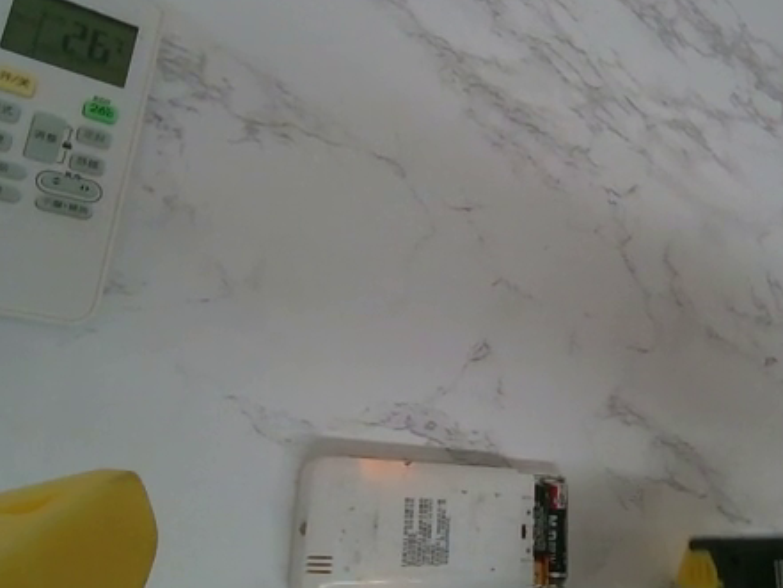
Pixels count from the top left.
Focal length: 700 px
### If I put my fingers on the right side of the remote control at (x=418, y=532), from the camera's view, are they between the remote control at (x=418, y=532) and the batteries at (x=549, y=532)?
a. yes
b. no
a. yes

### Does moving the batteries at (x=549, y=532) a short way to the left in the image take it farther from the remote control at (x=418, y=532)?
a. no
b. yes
a. no

